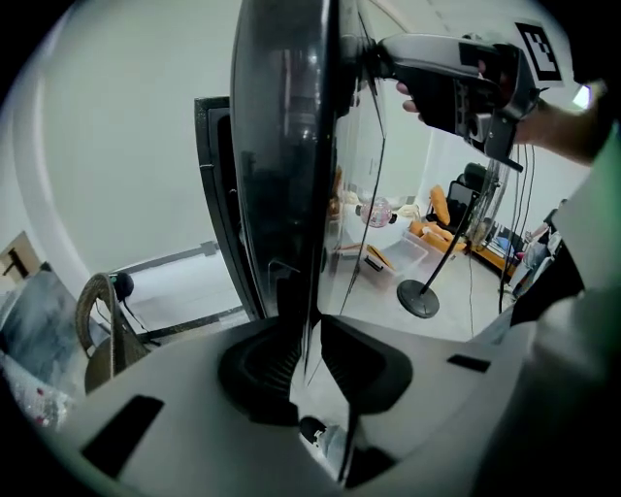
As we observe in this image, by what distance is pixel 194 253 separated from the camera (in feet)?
2.489

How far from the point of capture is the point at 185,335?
669 millimetres

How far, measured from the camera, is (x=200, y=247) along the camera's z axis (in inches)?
29.76

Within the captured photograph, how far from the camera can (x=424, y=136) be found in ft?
4.022

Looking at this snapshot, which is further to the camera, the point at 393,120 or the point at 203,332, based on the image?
the point at 393,120

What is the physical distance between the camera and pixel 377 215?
1.180 m

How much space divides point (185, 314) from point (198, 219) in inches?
21.89

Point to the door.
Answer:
[282,146]

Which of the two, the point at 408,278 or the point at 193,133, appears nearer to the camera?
the point at 193,133

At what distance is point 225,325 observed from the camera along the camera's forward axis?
784 mm

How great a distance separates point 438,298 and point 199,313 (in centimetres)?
180.9

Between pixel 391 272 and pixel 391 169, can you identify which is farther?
pixel 391 169

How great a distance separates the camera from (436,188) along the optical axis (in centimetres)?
140.9

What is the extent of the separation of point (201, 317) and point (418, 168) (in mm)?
2577

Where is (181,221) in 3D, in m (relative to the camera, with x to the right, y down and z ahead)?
(-0.672, -0.126, 0.612)

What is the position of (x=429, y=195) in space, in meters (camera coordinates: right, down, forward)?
(1.646, -0.703, 1.651)

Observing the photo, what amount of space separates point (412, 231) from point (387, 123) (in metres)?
1.165

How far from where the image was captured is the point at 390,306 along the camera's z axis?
99.0 centimetres
